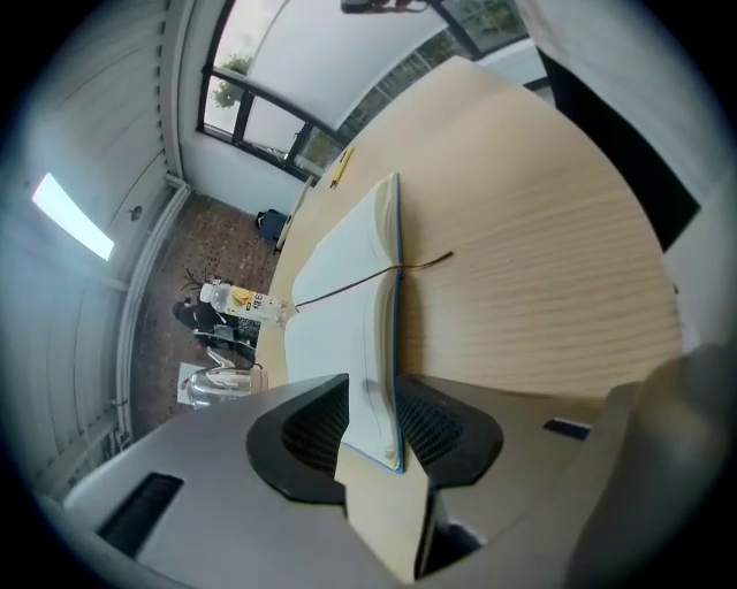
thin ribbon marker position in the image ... (382, 272)
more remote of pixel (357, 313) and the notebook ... the notebook
